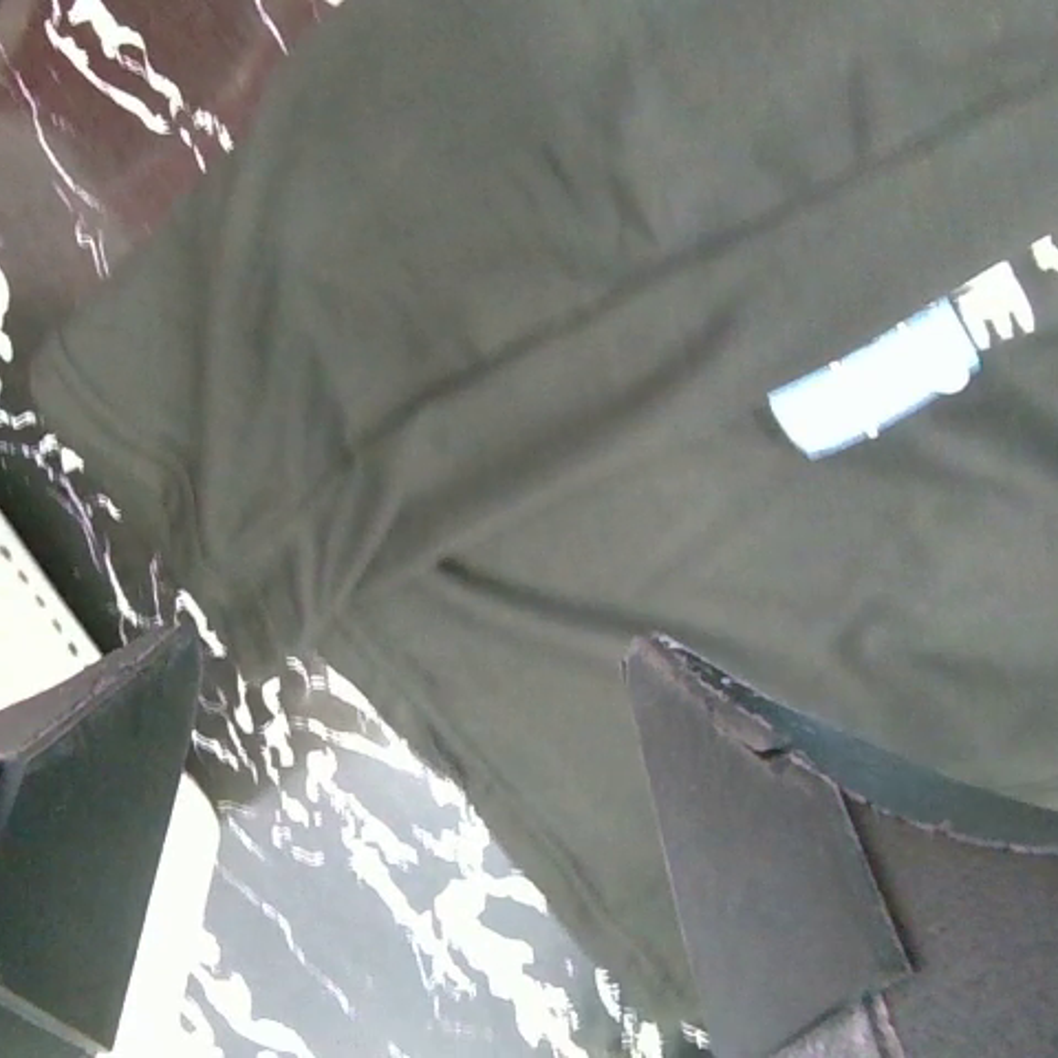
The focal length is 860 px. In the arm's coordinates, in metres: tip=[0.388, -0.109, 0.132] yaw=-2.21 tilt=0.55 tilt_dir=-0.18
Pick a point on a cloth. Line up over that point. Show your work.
Cloth: pixel (422, 391)
Going straight down, the gripper lands at: (522, 457)
Offset right in the image ~ -0.031 m
Offset up in the image ~ 0.018 m
Image right, in the arm's axes = (cos(yaw), sin(yaw)) = (cos(-2.21), sin(-2.21)) = (-0.597, -0.803)
Image up, in the arm's axes = (-sin(yaw), cos(yaw)) = (0.803, -0.597)
Move = offset right * image right + offset up * image up = -0.031 * (-0.597, -0.803) + 0.018 * (0.803, -0.597) = (0.033, 0.014) m
Target = tip + move = (0.388, -0.109) + (0.033, 0.014) = (0.421, -0.095) m
Length of the move = sqrt(0.033**2 + 0.014**2) = 0.036 m
Lined up before moving (within 0.02 m)? 0.036 >= 0.02, so no
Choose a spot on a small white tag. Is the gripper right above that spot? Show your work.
Small white tag: pixel (847, 402)
Going straight down, the gripper lands at: (522, 457)
Offset right in the image ~ 0.087 m
Offset up in the image ~ 0.024 m
Image right, in the arm's axes = (cos(yaw), sin(yaw)) = (cos(-2.21), sin(-2.21)) = (-0.597, -0.803)
Image up, in the arm's axes = (-sin(yaw), cos(yaw)) = (0.803, -0.597)
Move = offset right * image right + offset up * image up = 0.087 * (-0.597, -0.803) + 0.024 * (0.803, -0.597) = (-0.033, -0.084) m
Target = tip + move = (0.388, -0.109) + (-0.033, -0.084) = (0.355, -0.193) m
Length of the move = sqrt((-0.033)**2 + (-0.084)**2) = 0.090 m
Lined up (within 0.02 m)? 0.090 >= 0.02, so no
